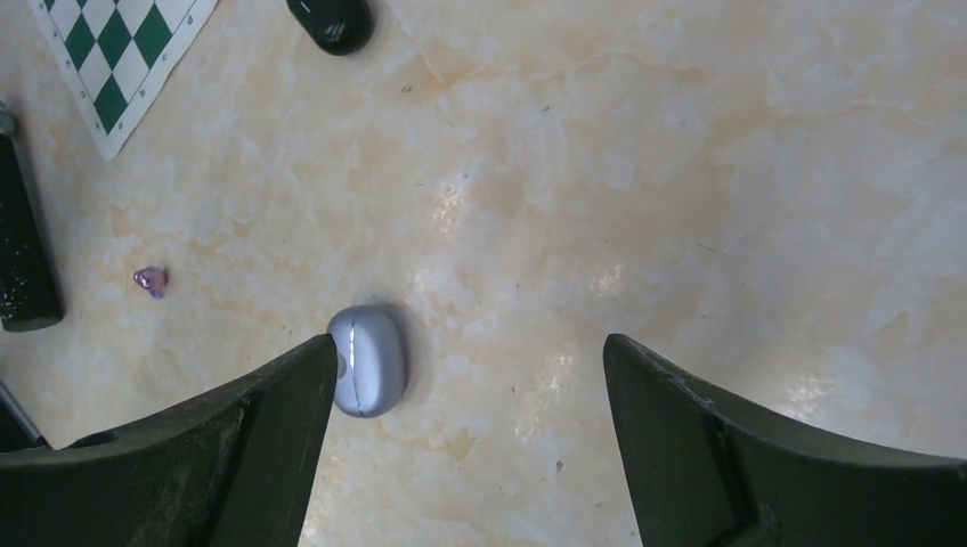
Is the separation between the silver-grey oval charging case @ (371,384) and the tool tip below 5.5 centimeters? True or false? false
